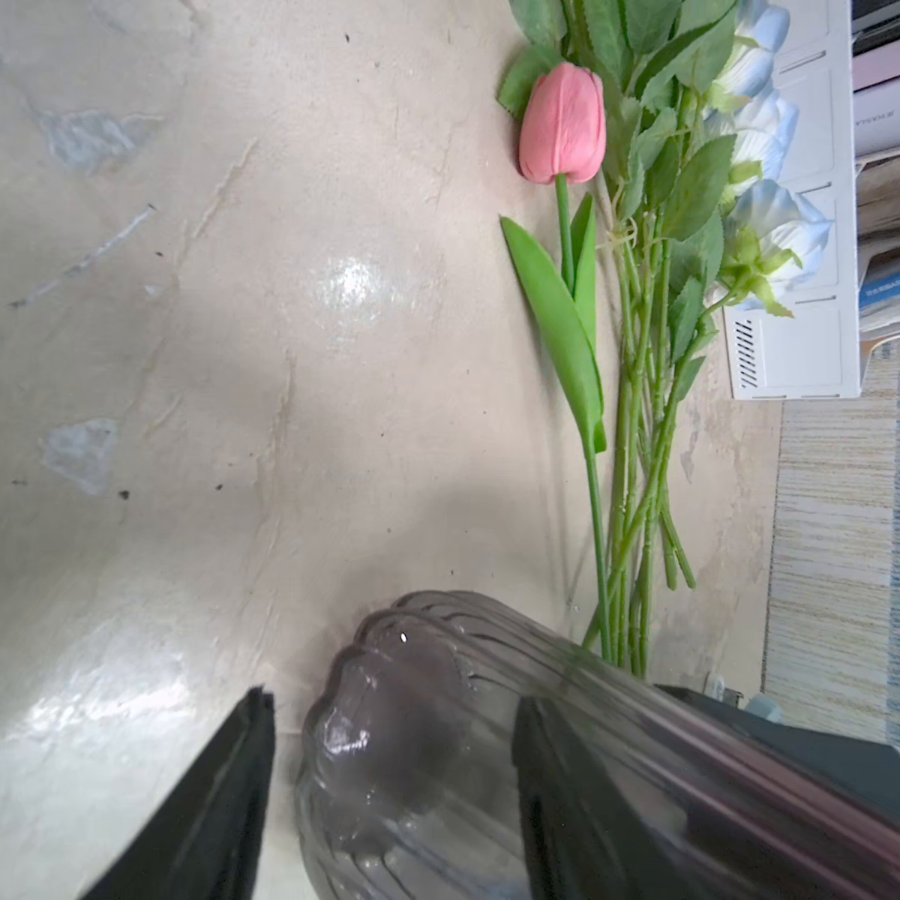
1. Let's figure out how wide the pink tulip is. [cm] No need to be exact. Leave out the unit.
3
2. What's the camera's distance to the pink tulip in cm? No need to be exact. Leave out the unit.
21
